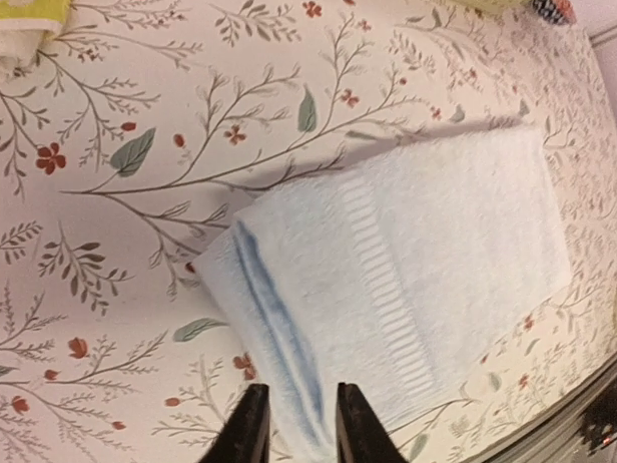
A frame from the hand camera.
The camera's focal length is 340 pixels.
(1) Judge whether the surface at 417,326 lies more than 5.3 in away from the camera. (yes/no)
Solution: Yes.
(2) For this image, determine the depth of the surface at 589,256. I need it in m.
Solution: 0.366 m.
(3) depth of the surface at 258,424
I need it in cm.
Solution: 7.2 cm.
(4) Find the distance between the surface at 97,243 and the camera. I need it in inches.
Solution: 6.2 in.
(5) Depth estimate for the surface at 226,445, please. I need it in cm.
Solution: 6.3 cm.
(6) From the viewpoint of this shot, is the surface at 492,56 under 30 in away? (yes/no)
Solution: Yes.
